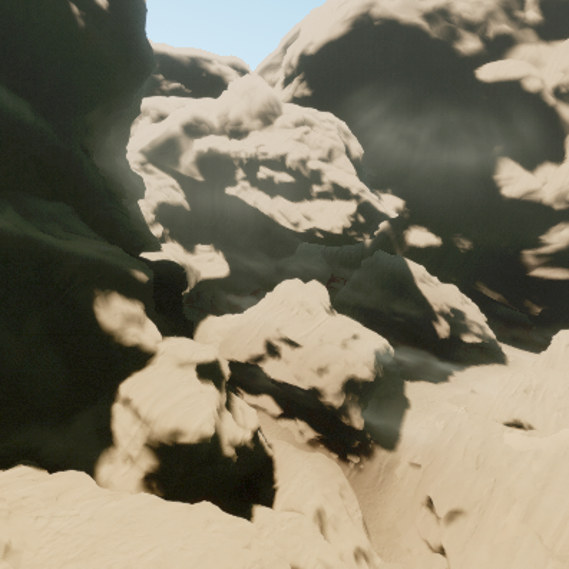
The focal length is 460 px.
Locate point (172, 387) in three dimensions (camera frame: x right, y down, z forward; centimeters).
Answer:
(-641, 589, 2511)

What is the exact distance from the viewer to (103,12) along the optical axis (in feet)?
128

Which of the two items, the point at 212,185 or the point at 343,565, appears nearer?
the point at 343,565

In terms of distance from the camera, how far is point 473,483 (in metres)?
33.6

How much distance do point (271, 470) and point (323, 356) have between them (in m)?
14.5

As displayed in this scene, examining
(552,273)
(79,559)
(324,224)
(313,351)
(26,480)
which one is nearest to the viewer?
(79,559)

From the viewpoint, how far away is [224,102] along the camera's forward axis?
74.2 m

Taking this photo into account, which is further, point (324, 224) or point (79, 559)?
point (324, 224)

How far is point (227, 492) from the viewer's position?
31.3 m

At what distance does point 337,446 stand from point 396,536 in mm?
8592

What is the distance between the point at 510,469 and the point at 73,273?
33998 millimetres

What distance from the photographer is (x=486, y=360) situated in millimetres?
62756

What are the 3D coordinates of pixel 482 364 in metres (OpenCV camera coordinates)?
(25.51, 10.75, 61.50)

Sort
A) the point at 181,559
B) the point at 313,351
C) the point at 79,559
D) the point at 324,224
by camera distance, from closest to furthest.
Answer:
the point at 79,559 → the point at 181,559 → the point at 313,351 → the point at 324,224

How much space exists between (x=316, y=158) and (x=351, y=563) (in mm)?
52075

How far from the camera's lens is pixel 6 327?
24.2m

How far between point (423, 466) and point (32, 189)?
122ft

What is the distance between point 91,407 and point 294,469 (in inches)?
543

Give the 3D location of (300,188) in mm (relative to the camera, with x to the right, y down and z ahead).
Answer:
(1773, -12582, 63379)

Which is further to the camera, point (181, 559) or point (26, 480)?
point (26, 480)

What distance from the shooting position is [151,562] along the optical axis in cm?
1572

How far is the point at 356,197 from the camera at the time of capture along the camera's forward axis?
2425 inches

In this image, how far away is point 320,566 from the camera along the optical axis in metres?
22.3
